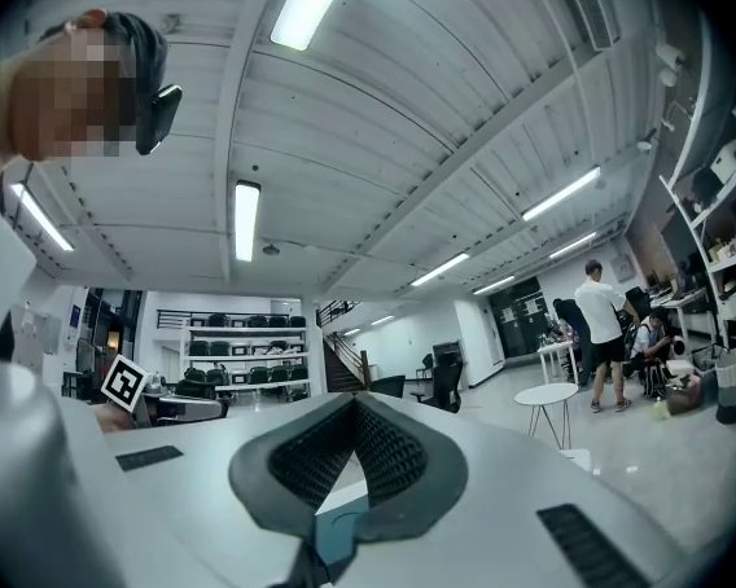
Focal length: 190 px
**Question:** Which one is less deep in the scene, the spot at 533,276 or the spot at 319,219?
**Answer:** The spot at 319,219 is closest.

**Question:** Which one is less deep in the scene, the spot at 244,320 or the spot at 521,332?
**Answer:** The spot at 244,320 is closest.

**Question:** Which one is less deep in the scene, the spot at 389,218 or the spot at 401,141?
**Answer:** The spot at 401,141 is closest.

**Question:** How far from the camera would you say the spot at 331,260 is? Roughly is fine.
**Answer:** It's about 11 feet away.

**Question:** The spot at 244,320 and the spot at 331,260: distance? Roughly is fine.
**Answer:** About 6 feet.

